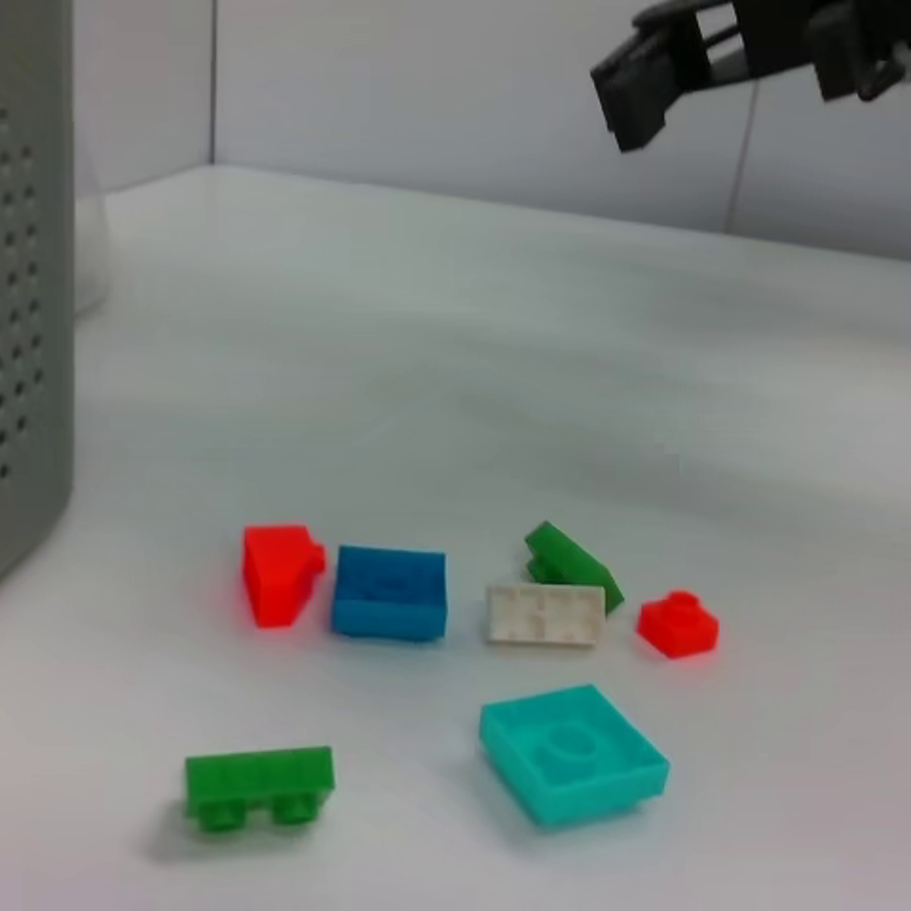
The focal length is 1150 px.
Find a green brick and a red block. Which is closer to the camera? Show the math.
Green brick: pixel (289, 782), depth ≈ 24.6 cm
Red block: pixel (285, 558), depth ≈ 33.0 cm
Depths: 24.6 < 33.0
Closer to the camera: green brick
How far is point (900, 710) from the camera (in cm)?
30.8
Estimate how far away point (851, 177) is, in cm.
78.7
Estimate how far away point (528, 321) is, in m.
0.593
